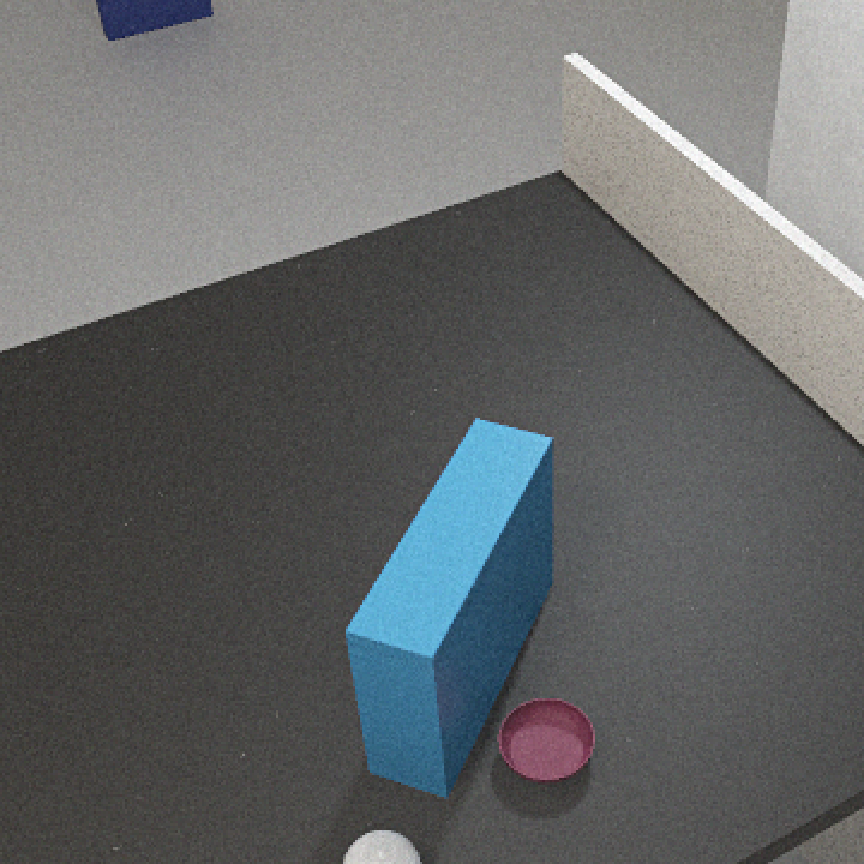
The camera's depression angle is 43 deg.
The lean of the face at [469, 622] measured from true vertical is 0 deg.
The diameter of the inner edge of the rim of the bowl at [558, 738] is 79 millimetres.
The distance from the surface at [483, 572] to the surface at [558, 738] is 190 millimetres.
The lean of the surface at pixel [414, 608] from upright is 90 deg.
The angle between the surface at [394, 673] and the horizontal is 90 deg.
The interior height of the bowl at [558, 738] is 16 millimetres.
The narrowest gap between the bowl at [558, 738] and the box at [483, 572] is 21 millimetres.
